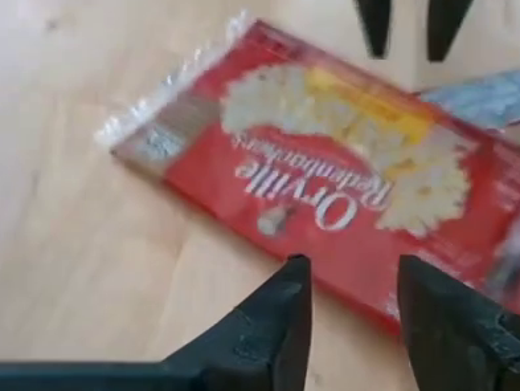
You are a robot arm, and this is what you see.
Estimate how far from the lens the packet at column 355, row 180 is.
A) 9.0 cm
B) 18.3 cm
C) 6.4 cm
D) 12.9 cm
B
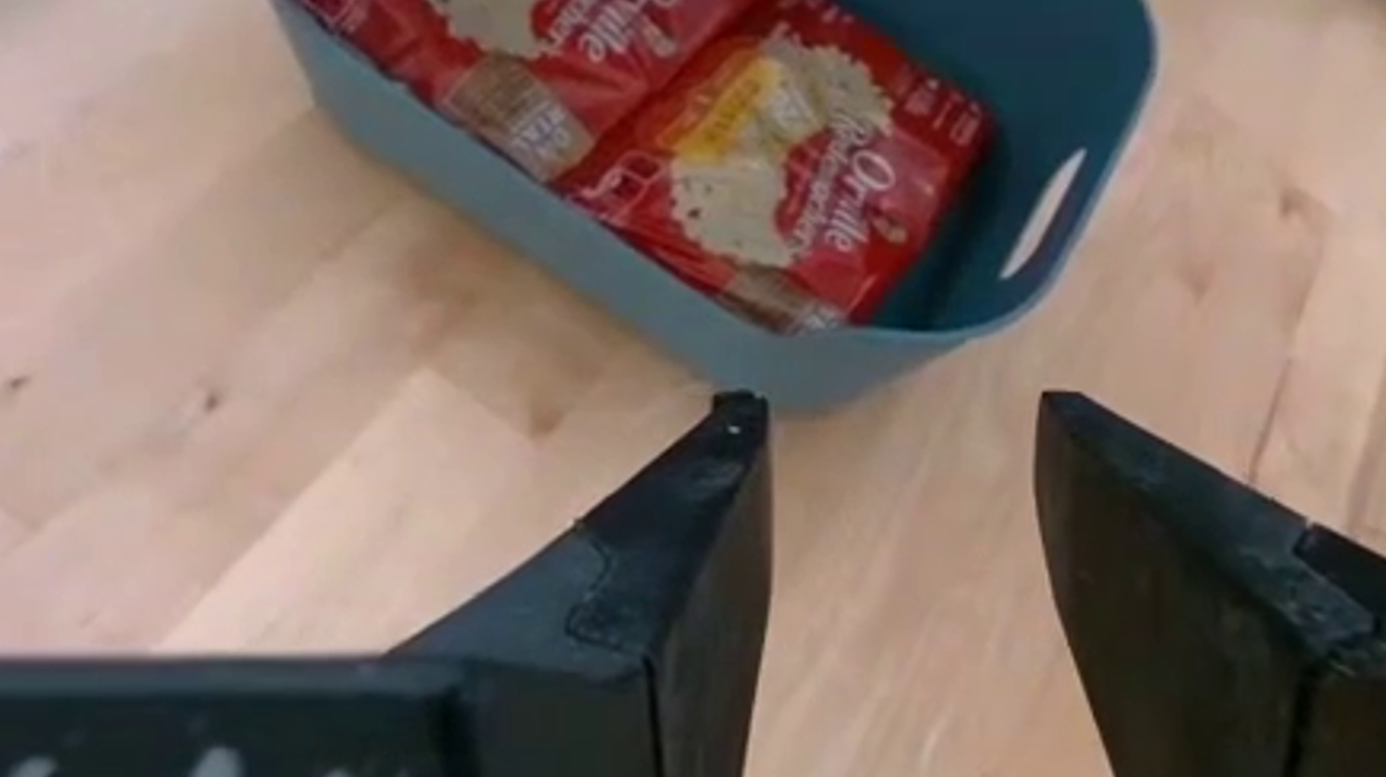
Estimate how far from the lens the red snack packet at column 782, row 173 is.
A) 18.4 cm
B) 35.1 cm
B
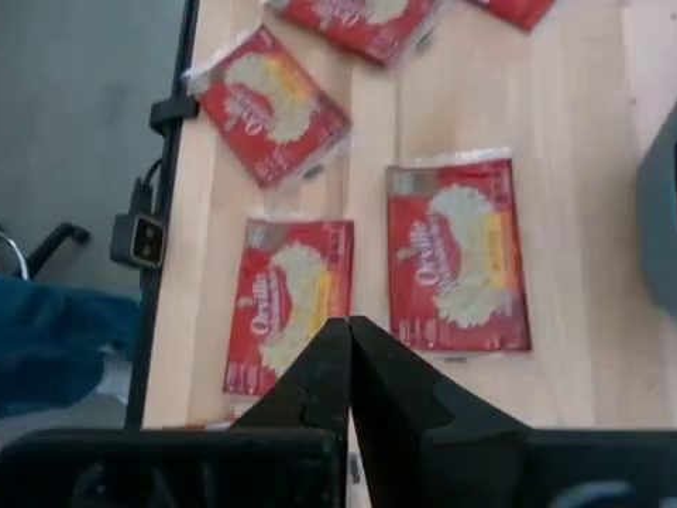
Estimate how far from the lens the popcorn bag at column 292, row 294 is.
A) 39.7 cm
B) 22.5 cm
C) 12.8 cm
A
